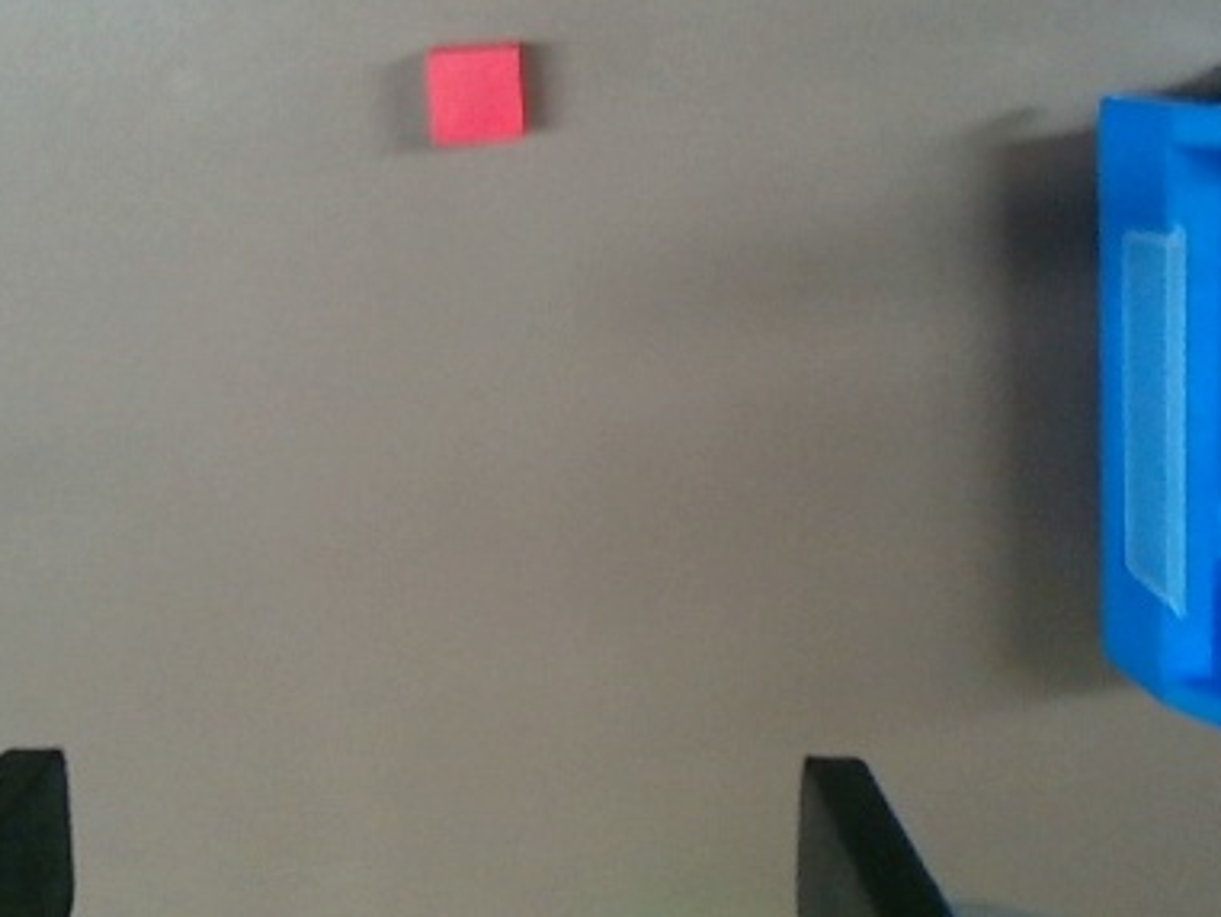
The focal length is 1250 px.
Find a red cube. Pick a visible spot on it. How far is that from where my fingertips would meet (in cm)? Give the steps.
Where the fingertips would meet: at (431, 835), depth ≈ 16.4 cm
Red cube: at (475, 81), depth ≈ 47.7 cm
Ahead = object depth - fingertip depth = 47.7 - 16.4 = 31.3 cm
Right of the fingertips ≈ -0.3 cm
Down from the fingertips ≈ -17.1 cm
Distance = √(ahead² + right² + down²) = √(31.3² + (-0.3)² + (-17.1)²) = 35.7 cm
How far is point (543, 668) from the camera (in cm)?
58.1
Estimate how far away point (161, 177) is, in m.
0.514
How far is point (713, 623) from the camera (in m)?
0.572
